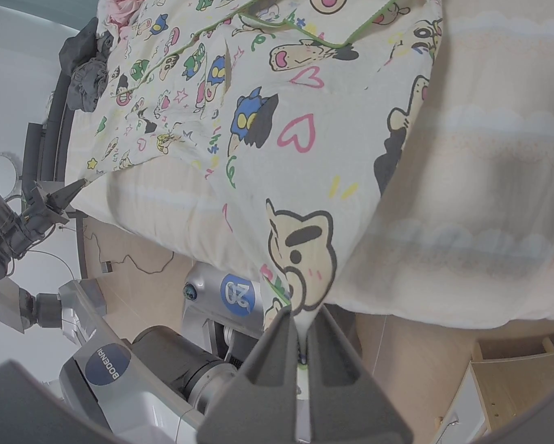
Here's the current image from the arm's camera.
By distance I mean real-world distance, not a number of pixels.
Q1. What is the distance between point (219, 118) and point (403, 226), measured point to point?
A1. 0.212m

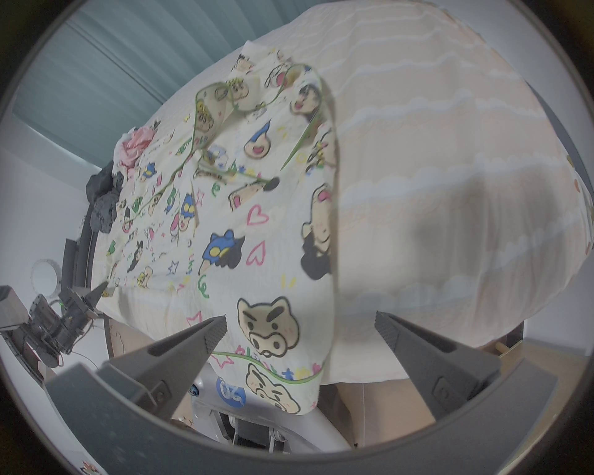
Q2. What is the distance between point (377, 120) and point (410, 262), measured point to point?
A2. 0.122m

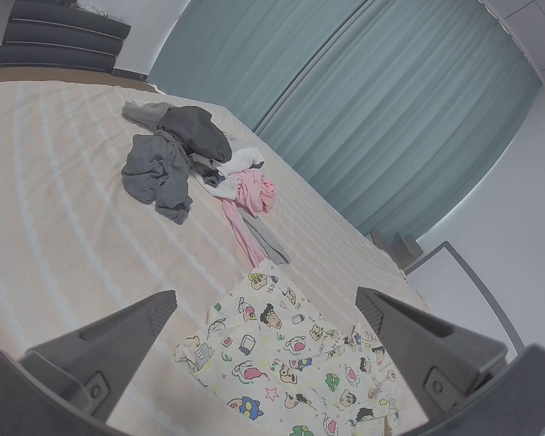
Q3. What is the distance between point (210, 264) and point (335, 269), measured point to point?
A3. 0.521m

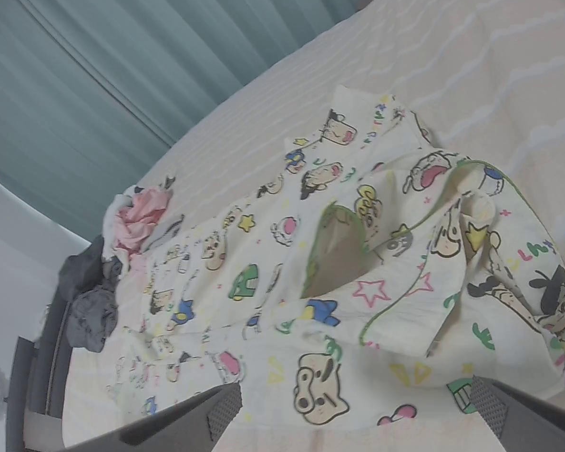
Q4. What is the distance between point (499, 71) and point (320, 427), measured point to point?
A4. 0.366m

